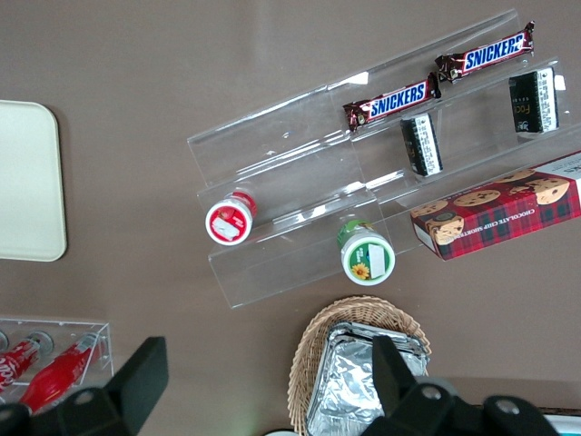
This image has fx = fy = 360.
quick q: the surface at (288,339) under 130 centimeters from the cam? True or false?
True.

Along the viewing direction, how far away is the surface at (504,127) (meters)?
0.562 meters.

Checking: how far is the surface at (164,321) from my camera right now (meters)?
0.637 meters.

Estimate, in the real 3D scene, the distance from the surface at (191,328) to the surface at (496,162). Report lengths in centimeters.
57.7 centimeters.

